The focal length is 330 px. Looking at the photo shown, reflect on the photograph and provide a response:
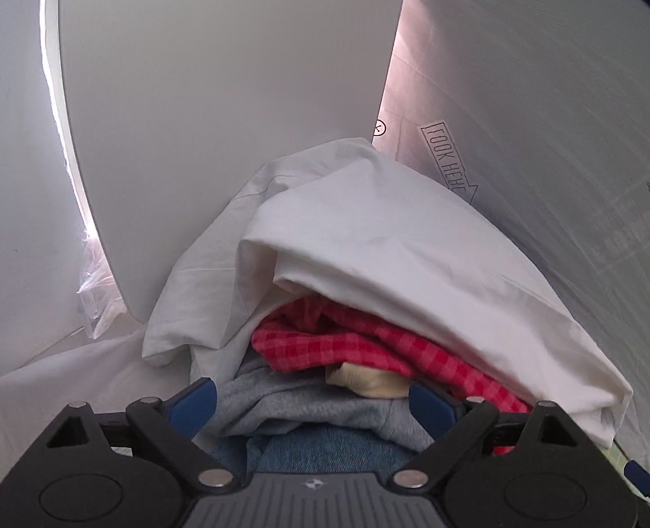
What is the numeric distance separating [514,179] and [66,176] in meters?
0.523

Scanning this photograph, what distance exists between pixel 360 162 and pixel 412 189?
0.055 meters

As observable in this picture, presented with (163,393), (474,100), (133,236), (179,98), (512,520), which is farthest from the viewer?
(474,100)

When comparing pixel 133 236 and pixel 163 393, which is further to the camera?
pixel 163 393

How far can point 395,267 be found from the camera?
196 mm

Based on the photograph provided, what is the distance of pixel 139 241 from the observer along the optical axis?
0.265 m

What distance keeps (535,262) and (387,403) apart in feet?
1.275

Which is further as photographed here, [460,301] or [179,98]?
[179,98]

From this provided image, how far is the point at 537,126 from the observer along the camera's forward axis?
0.331 m

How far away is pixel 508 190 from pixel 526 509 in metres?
0.468

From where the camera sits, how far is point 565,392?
180mm

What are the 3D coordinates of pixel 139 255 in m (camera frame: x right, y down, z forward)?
(-0.172, -0.012, 0.272)

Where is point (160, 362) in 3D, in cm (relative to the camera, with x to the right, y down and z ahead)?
(-16.8, 9.7, 29.5)

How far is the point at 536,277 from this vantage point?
23.4 cm

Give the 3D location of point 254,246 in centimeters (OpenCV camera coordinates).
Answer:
(-4.2, -1.1, 19.5)

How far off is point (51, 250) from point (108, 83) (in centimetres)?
17.0

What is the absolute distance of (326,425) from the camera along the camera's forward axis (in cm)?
19.6

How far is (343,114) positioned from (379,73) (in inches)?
3.25

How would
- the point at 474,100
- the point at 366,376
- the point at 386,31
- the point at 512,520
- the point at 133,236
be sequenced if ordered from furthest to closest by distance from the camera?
the point at 474,100, the point at 386,31, the point at 133,236, the point at 366,376, the point at 512,520

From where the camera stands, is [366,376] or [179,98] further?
[179,98]

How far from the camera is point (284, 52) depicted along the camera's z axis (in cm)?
26.8

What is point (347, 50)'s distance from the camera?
0.320 meters

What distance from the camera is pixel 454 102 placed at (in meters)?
0.396
